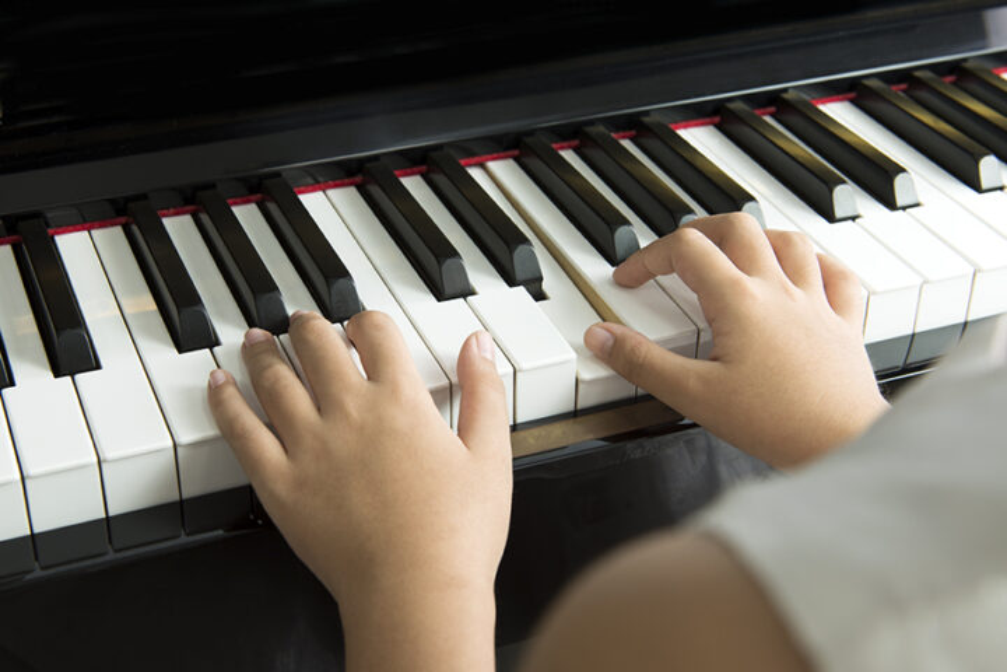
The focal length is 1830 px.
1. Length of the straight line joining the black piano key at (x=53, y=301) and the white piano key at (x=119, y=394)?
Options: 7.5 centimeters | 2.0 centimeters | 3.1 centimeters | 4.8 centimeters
7.5 centimeters
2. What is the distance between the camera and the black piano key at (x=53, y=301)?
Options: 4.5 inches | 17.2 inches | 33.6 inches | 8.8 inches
33.6 inches
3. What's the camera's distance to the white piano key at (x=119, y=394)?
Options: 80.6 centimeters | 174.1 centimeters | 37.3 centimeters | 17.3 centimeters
80.6 centimeters
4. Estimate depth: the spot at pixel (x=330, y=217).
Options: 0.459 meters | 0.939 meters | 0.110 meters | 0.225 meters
0.939 meters
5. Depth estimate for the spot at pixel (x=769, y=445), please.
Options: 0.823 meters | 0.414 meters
0.823 meters
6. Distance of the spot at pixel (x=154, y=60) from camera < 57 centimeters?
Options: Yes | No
No
